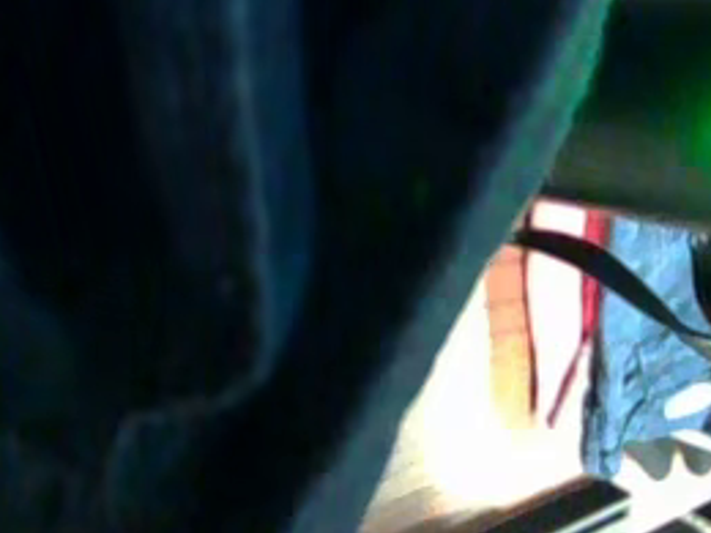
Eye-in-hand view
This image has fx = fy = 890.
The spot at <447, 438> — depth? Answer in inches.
17.4 in

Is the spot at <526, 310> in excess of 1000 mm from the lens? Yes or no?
no

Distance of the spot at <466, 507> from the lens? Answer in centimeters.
46.5 cm

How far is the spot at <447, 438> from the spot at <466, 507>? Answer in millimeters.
47 mm

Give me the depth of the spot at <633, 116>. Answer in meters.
0.131 m

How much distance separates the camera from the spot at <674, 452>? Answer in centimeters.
53.2 cm

